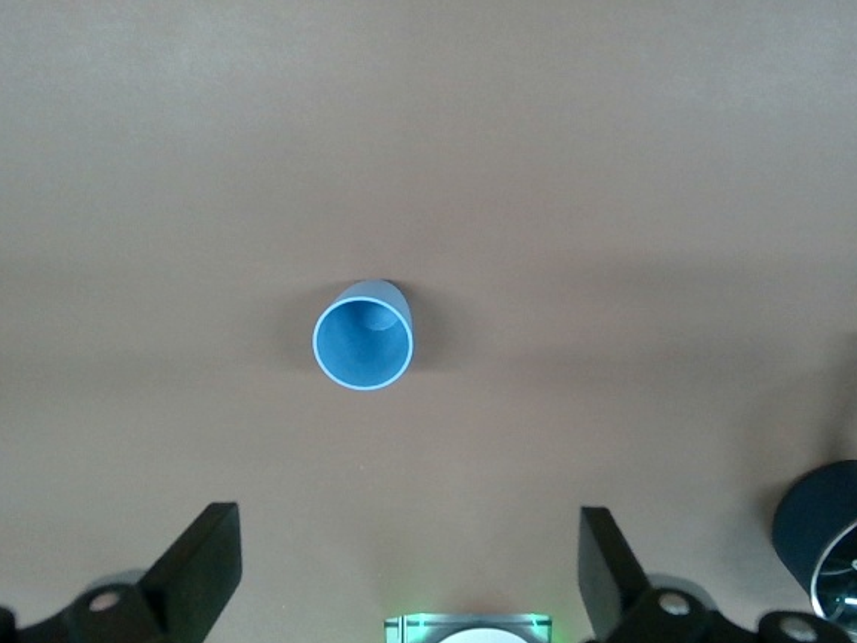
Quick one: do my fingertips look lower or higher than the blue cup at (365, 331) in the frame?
lower
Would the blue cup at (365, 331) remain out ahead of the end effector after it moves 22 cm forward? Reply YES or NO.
YES
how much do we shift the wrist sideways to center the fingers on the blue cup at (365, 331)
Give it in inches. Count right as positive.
-2.7
